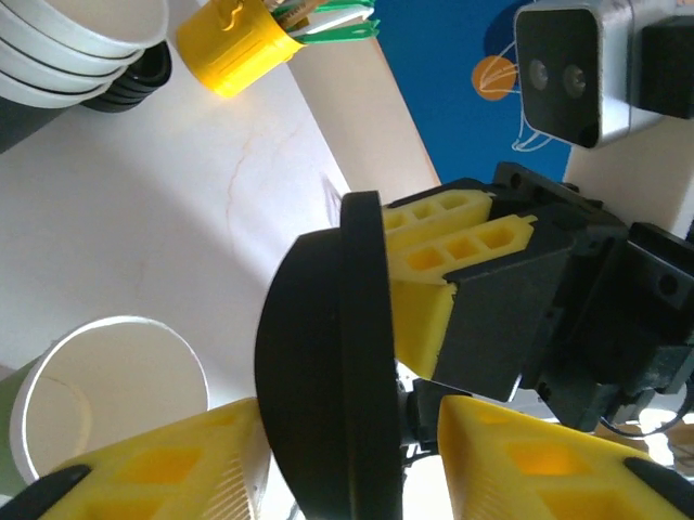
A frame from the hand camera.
Q: How far is the surface at (534, 365) from me, looking through this camera?
A. 5.7 in
B. 3.5 in
C. 9.6 in
D. 15.9 in
A: A.
Q: Please determine whether the surface at (7, 213) is closer to the camera than the surface at (82, 464).
A. No
B. Yes
A: A.
Q: Of the surface at (450, 72) and the surface at (48, 219), which sits deeper in the scene?
A. the surface at (48, 219)
B. the surface at (450, 72)
A: B.
Q: Work out how far the surface at (502, 228) is from the camera's viewpoint.
A. 9.6 in
B. 5.2 in
C. 17.5 in
D. 2.9 in
A: B.
Q: I'd like the distance from the camera to the surface at (432, 224).
A. 10.7 in
B. 5.8 in
C. 1.7 in
D. 3.1 in
A: B.
Q: How far is the surface at (450, 72) away from the surface at (48, 219)?
A. 8.4 in
B. 35.3 in
C. 13.5 in
D. 21.9 in
A: D.
